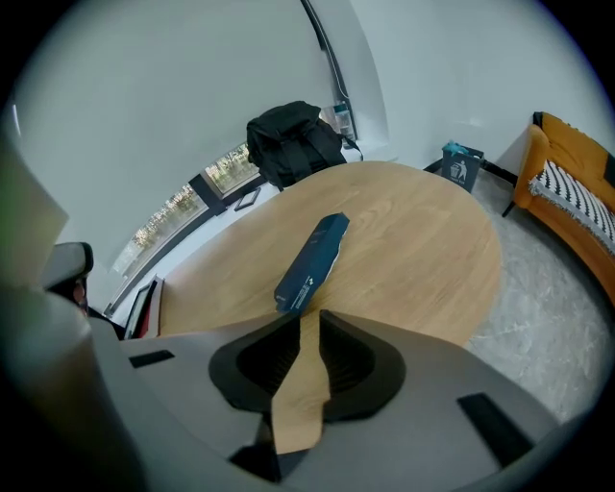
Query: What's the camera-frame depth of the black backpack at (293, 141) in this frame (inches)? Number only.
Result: 19.6
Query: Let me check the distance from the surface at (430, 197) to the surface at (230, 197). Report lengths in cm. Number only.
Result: 82.9
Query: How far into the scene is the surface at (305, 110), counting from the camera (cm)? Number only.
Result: 47.8
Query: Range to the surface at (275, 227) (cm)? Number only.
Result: 31.1
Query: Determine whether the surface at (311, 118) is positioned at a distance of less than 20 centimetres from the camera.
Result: no
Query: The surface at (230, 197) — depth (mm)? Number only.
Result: 706
